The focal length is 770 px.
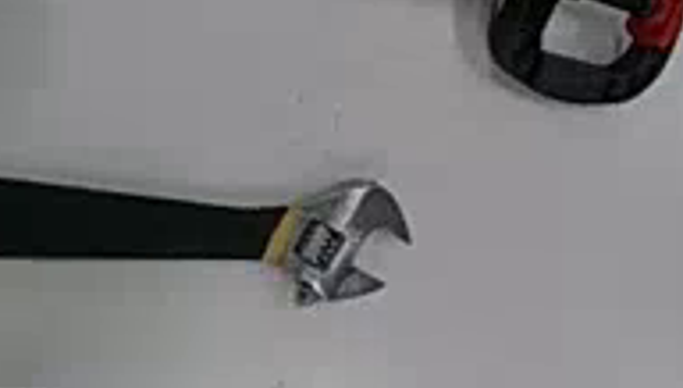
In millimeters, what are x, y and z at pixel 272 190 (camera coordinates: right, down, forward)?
(-27, -2, 298)

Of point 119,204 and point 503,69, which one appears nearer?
point 119,204

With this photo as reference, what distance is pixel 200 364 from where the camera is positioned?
0.975ft

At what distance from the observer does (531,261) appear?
395mm

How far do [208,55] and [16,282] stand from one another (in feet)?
0.33

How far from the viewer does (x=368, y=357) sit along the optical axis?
0.34 metres

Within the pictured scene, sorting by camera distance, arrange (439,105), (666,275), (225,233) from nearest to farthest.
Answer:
(225,233) < (439,105) < (666,275)

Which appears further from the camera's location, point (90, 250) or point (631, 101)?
point (631, 101)

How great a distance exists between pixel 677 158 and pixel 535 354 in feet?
0.47

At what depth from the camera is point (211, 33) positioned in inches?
10.59

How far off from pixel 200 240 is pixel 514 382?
0.687 ft

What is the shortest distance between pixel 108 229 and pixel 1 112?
0.05 m

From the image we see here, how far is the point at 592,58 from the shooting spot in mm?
387

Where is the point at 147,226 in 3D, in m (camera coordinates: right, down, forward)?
(-0.066, 0.011, 0.264)

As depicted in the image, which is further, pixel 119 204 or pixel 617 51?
pixel 617 51

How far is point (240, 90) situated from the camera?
281mm

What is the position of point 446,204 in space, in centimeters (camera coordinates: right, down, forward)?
(4.7, 0.5, 35.2)

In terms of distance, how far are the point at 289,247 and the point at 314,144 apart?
0.137 ft

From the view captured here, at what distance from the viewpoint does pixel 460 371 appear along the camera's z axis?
1.255ft

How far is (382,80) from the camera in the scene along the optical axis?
12.41 inches

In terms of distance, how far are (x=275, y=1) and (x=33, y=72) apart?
8.9cm

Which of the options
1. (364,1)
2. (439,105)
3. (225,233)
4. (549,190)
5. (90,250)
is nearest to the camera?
(90,250)

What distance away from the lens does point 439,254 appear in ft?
1.17
